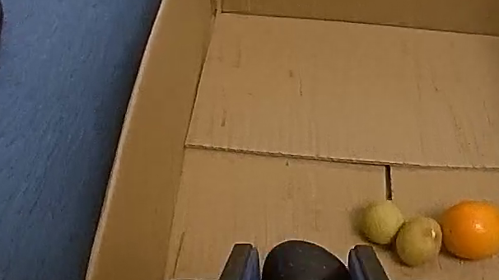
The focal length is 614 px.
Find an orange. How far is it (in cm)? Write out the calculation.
Position in the image: (476, 230)
Edges: (474, 200), (474, 260)
Size in pixels = 260 - 200 = 60 px
Actual size ≈ 3.6 cm
Depth = focal length × actual size / size in pixels = 614 × 3.6 / 60 = 36.8 cm
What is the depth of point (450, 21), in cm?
47.6
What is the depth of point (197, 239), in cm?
36.3
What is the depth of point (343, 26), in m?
0.483
